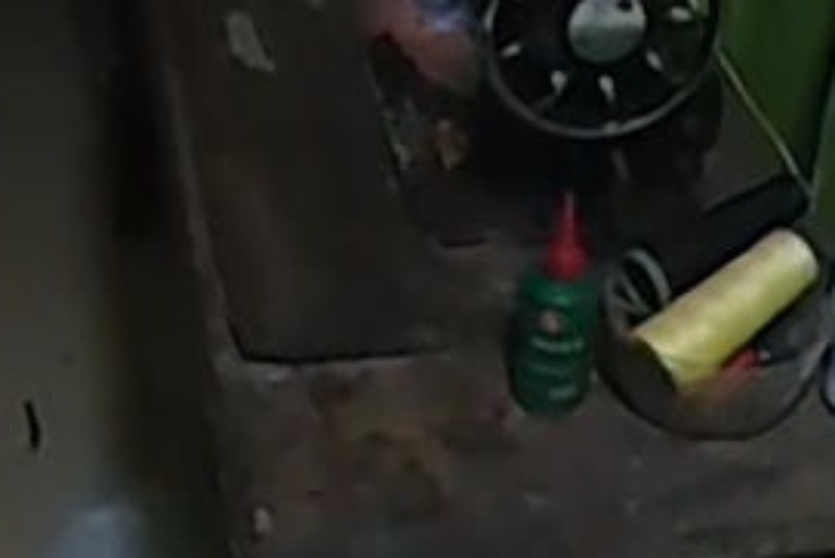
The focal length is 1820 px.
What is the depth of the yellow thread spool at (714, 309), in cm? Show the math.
Edge pixels: (658, 362), (814, 251)
Physical size ≈ 10.2 cm
Size in the image = √((814 − 658)² + (362 − 251)²) = 191 px
Depth = focal length × physical size ÷ size in the image = 1820 × 10.2 ÷ 191 = 97.2 cm
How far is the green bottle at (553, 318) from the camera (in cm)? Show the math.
Edge pixels: (569, 192), (541, 416)
Physical size ≈ 11.7 cm
Size in the image = √((569 − 541)² + (416 − 192)²) = 226 px
Depth = focal length × physical size ÷ size in the image = 1820 × 11.7 ÷ 226 = 94.2 cm
